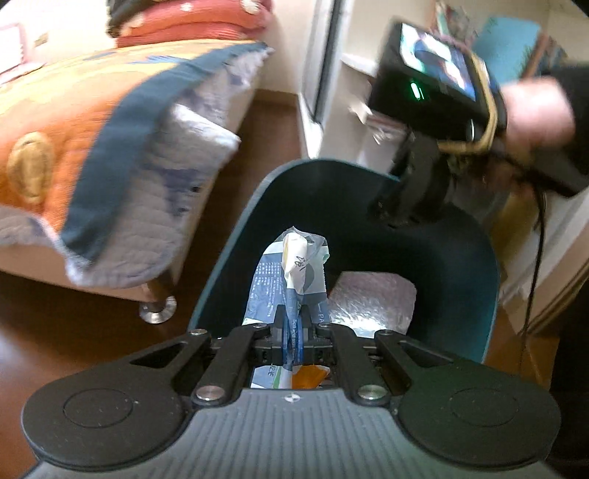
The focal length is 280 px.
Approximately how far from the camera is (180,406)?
0.051 meters

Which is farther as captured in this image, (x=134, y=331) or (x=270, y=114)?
(x=270, y=114)

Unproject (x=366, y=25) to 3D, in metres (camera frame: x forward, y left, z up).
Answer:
(0.368, -0.143, 0.398)

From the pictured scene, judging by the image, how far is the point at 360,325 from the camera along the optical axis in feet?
1.042

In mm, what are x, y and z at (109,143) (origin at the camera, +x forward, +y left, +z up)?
(179, 143, 82)

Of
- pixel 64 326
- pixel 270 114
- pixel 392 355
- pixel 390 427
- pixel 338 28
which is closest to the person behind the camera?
pixel 390 427

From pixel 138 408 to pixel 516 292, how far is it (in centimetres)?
73.8

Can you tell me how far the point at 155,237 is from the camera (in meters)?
0.232

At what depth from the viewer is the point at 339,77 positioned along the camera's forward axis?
44.6 cm

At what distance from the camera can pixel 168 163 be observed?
0.232 m

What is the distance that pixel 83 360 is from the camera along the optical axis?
1.184 ft

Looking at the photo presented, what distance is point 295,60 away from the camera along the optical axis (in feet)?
3.868

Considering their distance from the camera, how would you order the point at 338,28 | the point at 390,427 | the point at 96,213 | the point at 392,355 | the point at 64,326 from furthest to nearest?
the point at 338,28 > the point at 64,326 > the point at 96,213 > the point at 392,355 > the point at 390,427

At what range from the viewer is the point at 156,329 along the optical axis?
0.440 meters

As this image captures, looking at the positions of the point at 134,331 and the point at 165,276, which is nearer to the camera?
the point at 165,276

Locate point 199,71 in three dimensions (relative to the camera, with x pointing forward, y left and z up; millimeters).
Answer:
(288, 111, 220)

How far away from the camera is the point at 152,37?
2.446ft

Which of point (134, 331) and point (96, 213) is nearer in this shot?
point (96, 213)

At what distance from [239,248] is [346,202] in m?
0.118

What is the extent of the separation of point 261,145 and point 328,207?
2.542 ft

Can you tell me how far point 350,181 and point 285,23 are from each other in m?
1.307

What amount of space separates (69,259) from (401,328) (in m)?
0.365

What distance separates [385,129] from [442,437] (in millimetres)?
392
